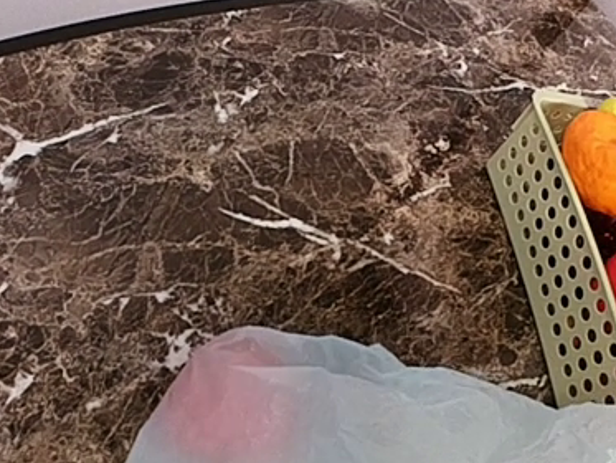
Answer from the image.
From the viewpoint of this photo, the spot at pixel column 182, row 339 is 0.306m away.
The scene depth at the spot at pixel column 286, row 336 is 0.317m.
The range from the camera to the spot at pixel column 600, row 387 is 0.324m.
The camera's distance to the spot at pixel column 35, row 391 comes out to 0.265m.
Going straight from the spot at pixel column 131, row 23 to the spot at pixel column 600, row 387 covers 0.419m.
